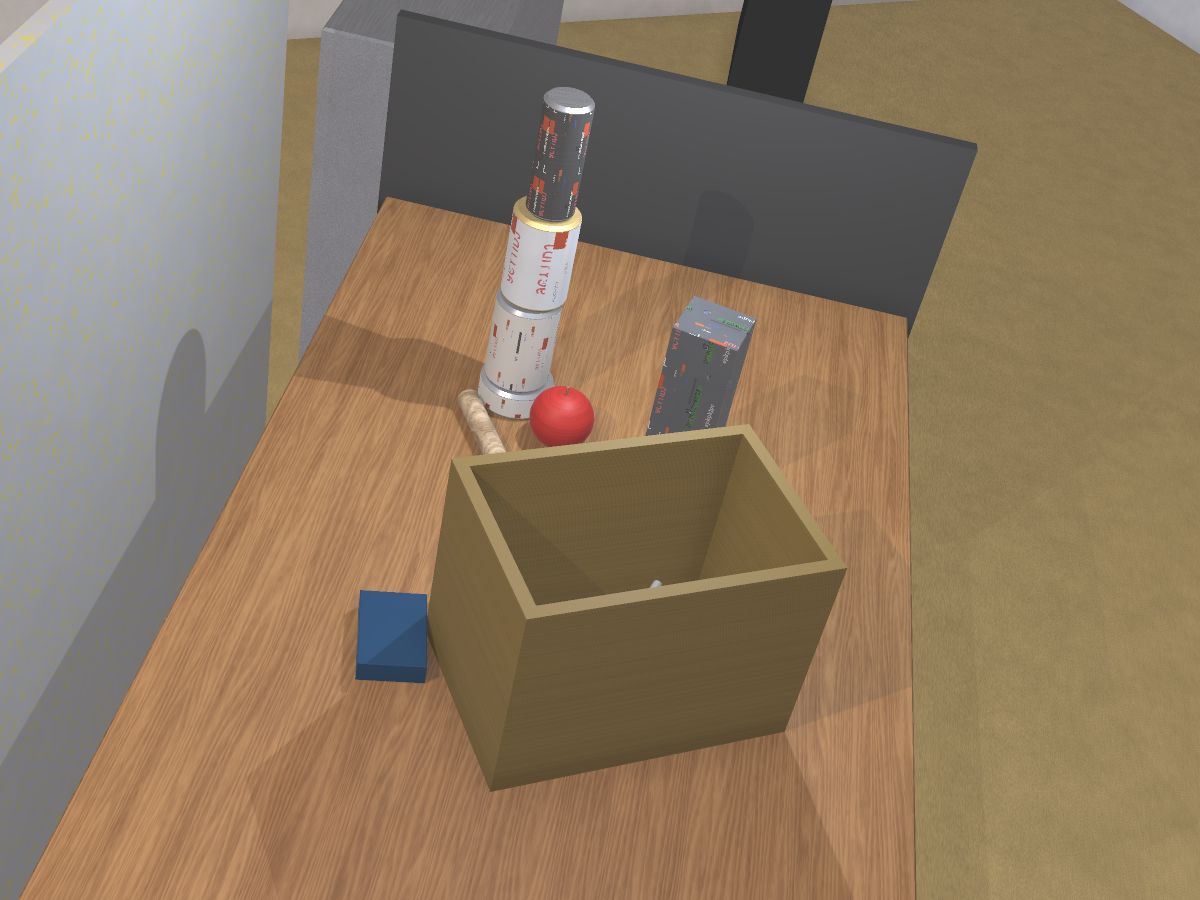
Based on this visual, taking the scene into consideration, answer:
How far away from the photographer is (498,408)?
1791 millimetres

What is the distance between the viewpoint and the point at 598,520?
58.82 inches

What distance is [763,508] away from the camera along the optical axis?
1.469 m

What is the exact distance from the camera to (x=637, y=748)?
143.0cm

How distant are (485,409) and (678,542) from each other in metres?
0.329

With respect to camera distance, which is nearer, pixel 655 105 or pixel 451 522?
pixel 451 522

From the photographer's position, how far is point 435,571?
1.470 m

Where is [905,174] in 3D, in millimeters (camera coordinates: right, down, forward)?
(388, -350, 1994)

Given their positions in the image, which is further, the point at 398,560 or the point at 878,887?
the point at 398,560

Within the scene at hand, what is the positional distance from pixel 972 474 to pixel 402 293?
55.64 inches

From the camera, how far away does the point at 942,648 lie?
8.491 ft

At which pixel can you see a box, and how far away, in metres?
[391,637], 1.477 metres

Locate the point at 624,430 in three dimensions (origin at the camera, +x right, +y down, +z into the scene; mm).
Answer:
(28, -23, 1822)

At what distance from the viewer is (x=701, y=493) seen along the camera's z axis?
152.4 centimetres

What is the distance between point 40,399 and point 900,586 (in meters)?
0.900

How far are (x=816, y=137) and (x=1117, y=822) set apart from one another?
1.147 m

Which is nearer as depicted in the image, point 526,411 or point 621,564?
point 621,564

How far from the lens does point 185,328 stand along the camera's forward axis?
1874 millimetres
